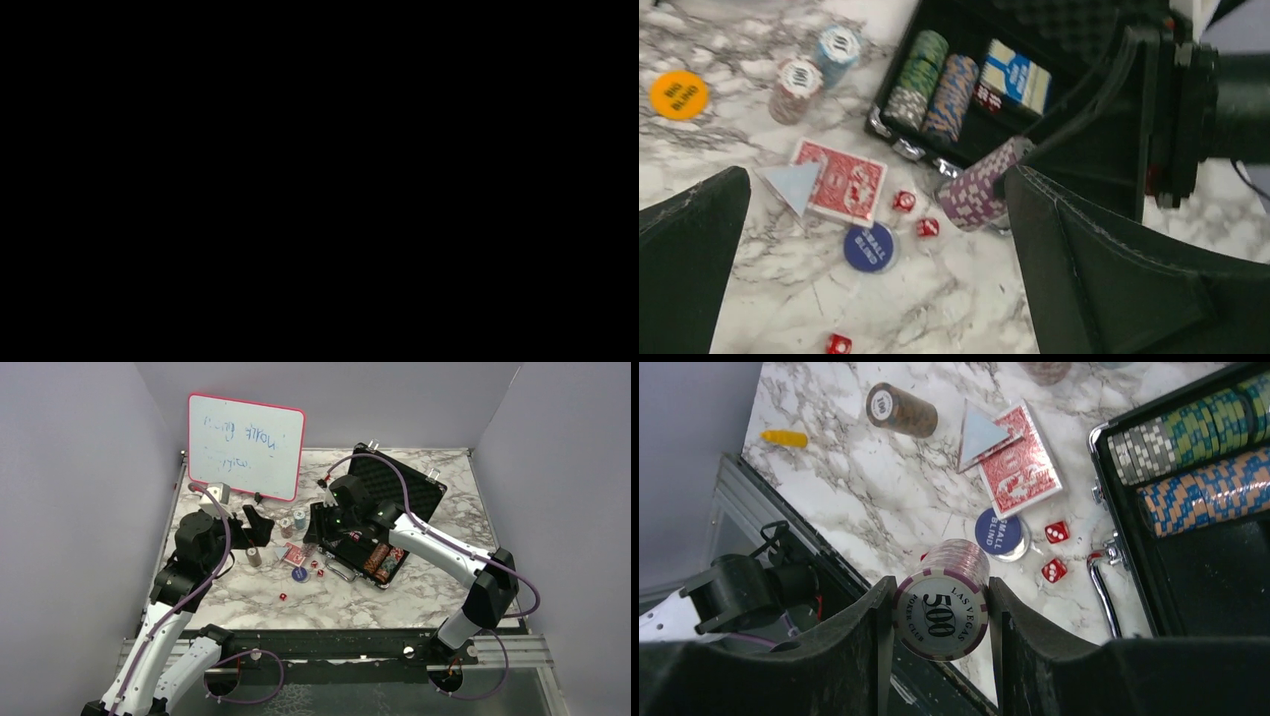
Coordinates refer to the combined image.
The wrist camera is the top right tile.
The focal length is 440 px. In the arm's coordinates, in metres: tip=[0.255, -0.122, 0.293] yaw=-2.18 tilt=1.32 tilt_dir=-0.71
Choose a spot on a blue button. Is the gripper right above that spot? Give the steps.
Blue button: at (870, 247)
Spot straight below the gripper: (770, 265)
Gap right in the picture ≈ 0.088 m
Gap up in the picture ≈ 0.019 m
Picture right, in the arm's axes = (cos(yaw), sin(yaw)) = (cos(-2.18), sin(-2.18)) = (-0.572, -0.820)
Picture up, in the arm's axes = (-sin(yaw), cos(yaw)) = (0.820, -0.572)
Move = gap right × picture right + gap up × picture up = 0.088 × (-0.572, -0.820) + 0.019 × (0.820, -0.572) = (-0.035, -0.083) m
New position = tip + move = (0.255, -0.122) + (-0.035, -0.083) = (0.220, -0.205) m
Distance to move = √((-0.035)² + (-0.083)²) = 0.090 m
Lined up (within 0.02 m)? 0.090 ≥ 0.02, so no
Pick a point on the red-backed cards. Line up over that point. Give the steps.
Red-backed cards: at (840, 179)
Spot straight below the gripper: (770, 265)
Gap right in the picture ≈ 0.051 m
Gap up in the picture ≈ 0.077 m
Picture right, in the arm's axes = (cos(yaw), sin(yaw)) = (cos(-2.18), sin(-2.18)) = (-0.572, -0.820)
Picture up, in the arm's axes = (-sin(yaw), cos(yaw)) = (0.820, -0.572)
Move = gap right × picture right + gap up × picture up = 0.051 × (-0.572, -0.820) + 0.077 × (0.820, -0.572) = (0.034, -0.086) m
New position = tip + move = (0.255, -0.122) + (0.034, -0.086) = (0.289, -0.208) m
Distance to move = √(0.034² + (-0.086)²) = 0.092 m
Lined up before the move (within 0.02 m)? 0.092 ≥ 0.02, so no
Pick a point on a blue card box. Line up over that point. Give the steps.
Blue card box: at (1010, 82)
Spot straight below the gripper: (770, 265)
Gap right in the picture ≈ 0.253 m
Gap up in the picture ≈ 0.219 m
Picture right, in the arm's axes = (cos(yaw), sin(yaw)) = (cos(-2.18), sin(-2.18)) = (-0.572, -0.820)
Picture up, in the arm's axes = (-sin(yaw), cos(yaw)) = (0.820, -0.572)
Move = gap right × picture right + gap up × picture up = 0.253 × (-0.572, -0.820) + 0.219 × (0.820, -0.572) = (0.035, -0.333) m
New position = tip + move = (0.255, -0.122) + (0.035, -0.333) = (0.290, -0.455) m
Distance to move = √(0.035² + (-0.333)²) = 0.335 m
Lined up before the move (within 0.02 m)? 0.335 ≥ 0.02, so no
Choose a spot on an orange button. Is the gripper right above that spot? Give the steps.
Orange button: at (679, 94)
Spot straight below the gripper: (770, 265)
Gap right in the picture ≈ -0.100 m
Gap up in the picture ≈ 0.146 m
Picture right, in the arm's axes = (cos(yaw), sin(yaw)) = (cos(-2.18), sin(-2.18)) = (-0.572, -0.820)
Picture up, in the arm's axes = (-sin(yaw), cos(yaw)) = (0.820, -0.572)
Move = gap right × picture right + gap up × picture up = -0.100 × (-0.572, -0.820) + 0.146 × (0.820, -0.572) = (0.177, -0.002) m
New position = tip + move = (0.255, -0.122) + (0.177, -0.002) = (0.432, -0.124) m
Distance to move = √(0.177² + (-0.002)²) = 0.177 m
Lined up (within 0.02 m)? 0.177 ≥ 0.02, so no
